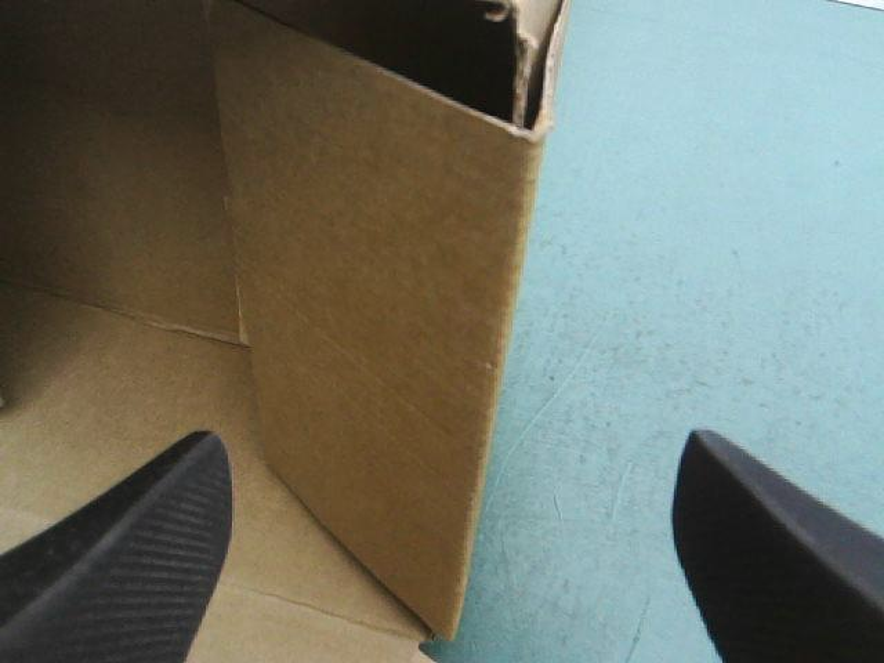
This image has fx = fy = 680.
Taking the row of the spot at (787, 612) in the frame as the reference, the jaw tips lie above it.
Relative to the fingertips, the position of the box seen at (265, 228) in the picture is higher.
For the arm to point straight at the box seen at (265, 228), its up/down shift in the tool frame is 0.025 m up.
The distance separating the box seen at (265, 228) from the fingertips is 0.097 m.
